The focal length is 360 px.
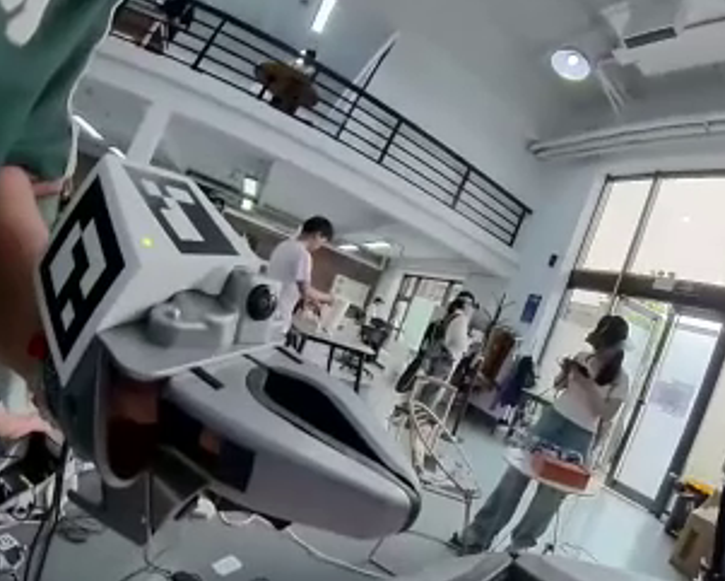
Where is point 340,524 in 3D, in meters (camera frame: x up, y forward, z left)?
(-0.083, 0.123, 0.014)

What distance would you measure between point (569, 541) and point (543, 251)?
14.204 feet

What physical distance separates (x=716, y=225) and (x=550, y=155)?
2.922 meters

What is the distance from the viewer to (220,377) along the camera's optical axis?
0.152 meters

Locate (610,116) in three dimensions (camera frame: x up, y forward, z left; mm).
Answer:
(2712, 4329, -3228)

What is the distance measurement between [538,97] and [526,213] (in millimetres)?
1862

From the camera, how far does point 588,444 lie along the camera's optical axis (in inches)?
59.87

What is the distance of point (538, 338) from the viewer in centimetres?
466.7

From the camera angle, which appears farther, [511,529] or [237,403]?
[511,529]

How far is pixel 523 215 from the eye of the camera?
5617 mm

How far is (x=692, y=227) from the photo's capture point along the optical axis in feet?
10.700

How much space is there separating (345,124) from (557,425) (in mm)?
4007

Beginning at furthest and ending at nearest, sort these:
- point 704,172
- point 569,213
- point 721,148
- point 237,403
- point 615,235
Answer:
point 569,213 → point 615,235 → point 704,172 → point 721,148 → point 237,403

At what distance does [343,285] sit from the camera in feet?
21.926

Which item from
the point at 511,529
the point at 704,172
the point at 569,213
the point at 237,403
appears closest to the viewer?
the point at 237,403

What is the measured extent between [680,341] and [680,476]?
154.8cm

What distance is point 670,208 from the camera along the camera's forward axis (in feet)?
11.967

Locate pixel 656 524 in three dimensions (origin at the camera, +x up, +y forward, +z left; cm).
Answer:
(-217.1, 215.9, -258.8)

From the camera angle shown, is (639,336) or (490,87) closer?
(639,336)

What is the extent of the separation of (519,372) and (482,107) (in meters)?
3.883

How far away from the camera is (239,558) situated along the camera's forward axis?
59.45 inches

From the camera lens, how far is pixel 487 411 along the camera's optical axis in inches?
178.72
